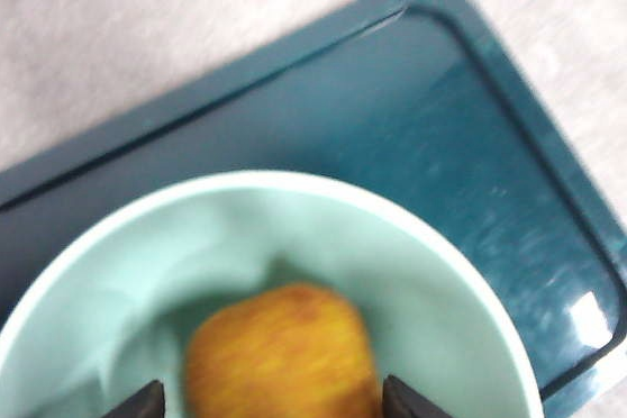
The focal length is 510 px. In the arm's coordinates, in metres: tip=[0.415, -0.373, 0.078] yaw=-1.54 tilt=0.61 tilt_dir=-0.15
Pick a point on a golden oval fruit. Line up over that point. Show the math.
Golden oval fruit: pixel (288, 410)
Where the gripper would land: (280, 393)
Error right in the picture ≈ 0.001 m
Error up in the picture ≈ -0.003 m
Picture right, in the arm's axes = (cos(yaw), sin(yaw)) = (cos(-1.54), sin(-1.54)) = (0.031, -1.000)
Picture up, in the arm's axes = (-sin(yaw), cos(yaw)) = (1.000, 0.031)
Move = error right · picture right + error up · picture up = 0.001 · (0.031, -1.000) + (-0.003) · (1.000, 0.031) = (-0.003, -0.001) m
Target = tip + move = (0.415, -0.373) + (-0.003, -0.001) = (0.412, -0.374) m
Distance to move = √((-0.003)² + (-0.001)²) = 0.003 m
Lined up to begin with (within 0.02 m)? 0.003 < 0.02, so yes
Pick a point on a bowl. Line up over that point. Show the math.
Bowl: pixel (245, 242)
Where the gripper would land: (280, 393)
Error right in the picture ≈ -0.008 m
Error up in the picture ≈ 0.043 m
Picture right, in the arm's axes = (cos(yaw), sin(yaw)) = (cos(-1.54), sin(-1.54)) = (0.031, -1.000)
Picture up, in the arm's axes = (-sin(yaw), cos(yaw)) = (1.000, 0.031)
Move = error right · picture right + error up · picture up = -0.008 · (0.031, -1.000) + 0.043 · (1.000, 0.031) = (0.043, 0.009) m
Target = tip + move = (0.415, -0.373) + (0.043, 0.009) = (0.458, -0.364) m
Distance to move = √(0.043² + 0.009²) = 0.044 m
Lined up to begin with (within 0.02 m)? 0.044 ≥ 0.02, so no
